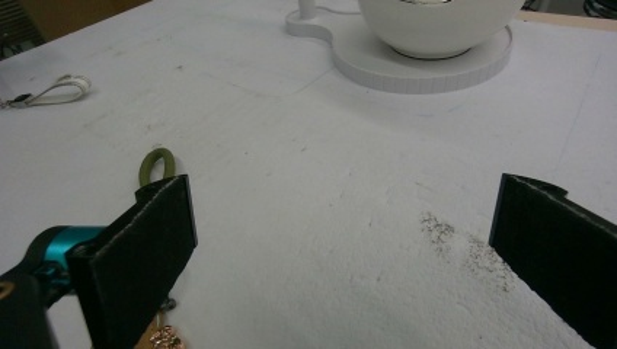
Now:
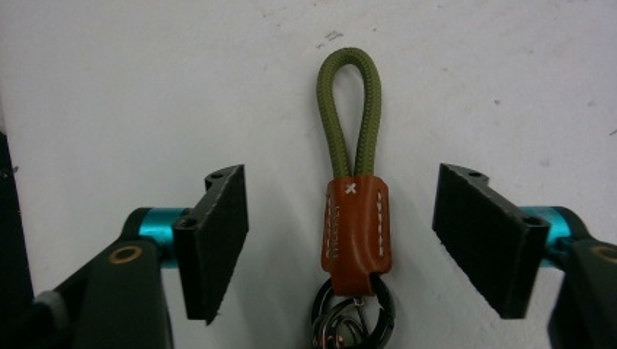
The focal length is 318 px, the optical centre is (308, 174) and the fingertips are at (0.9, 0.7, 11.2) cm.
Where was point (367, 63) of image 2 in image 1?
[166, 153]
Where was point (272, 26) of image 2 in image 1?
[118, 151]
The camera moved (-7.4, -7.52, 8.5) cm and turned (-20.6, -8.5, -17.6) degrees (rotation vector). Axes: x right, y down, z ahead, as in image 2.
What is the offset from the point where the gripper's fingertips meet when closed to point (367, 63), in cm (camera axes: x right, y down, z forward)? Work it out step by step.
Match in image 1: (166, 153)
Lens distortion: small
Corrected for the turn = (166, 153) rotated by (20.6, 8.5, 17.6) degrees = (238, -3)
Disparity in x = 238 - 367 = -129 px
Pixels from centre = 238 - 308 = -70 px
Depth = (focal length · move right - pixels from centre · move ahead) / disparity = (318 · (-7.4) - (-70) · 8.5) / (-129) = (-2353.2 - (-595)) / (-129) = -1758.2 / (-129) = 13.6 cm
Right of the camera = (x - centre x) · depth / focal length = (367 - 308) · 13.6 / 318 = 2.5 cm
Down from the camera = (y - centre y) · depth / focal length = (63 - 174) · 13.6 / 318 = -4.7 cm
Offset = (right, down, depth) - fingertips = (2.5, -4.7, 13.6) - (0.9, 0.7, 11.2) = (1.6, -5.4, 2.4) cm
Between the fingers? no
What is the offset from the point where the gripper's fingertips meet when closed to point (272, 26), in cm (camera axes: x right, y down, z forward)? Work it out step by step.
Match in image 1: (118, 151)
Lens distortion: small
Corrected for the turn = (118, 151) rotated by (20.6, 8.5, 17.6) degrees = (192, -19)
Disparity in x = 192 - 272 = -80 px
Pixels from centre = 192 - 308 = -116 px
Depth = (focal length · move right - pixels from centre · move ahead) / disparity = (318 · (-7.4) - (-116) · 8.5) / (-80) = (-2353.2 - (-986)) / (-80) = -1367.2 / (-80) = 17.1 cm
Right of the camera = (x - centre x) · depth / focal length = (272 - 308) · 17.1 / 318 = -1.9 cm
Down from the camera = (y - centre y) · depth / focal length = (26 - 174) · 17.1 / 318 = -8.0 cm
Offset = (right, down, depth) - fingertips = (-1.9, -8.0, 17.1) - (0.9, 0.7, 11.2) = (-2.8, -8.7, 5.9) cm
Between the fingers? no
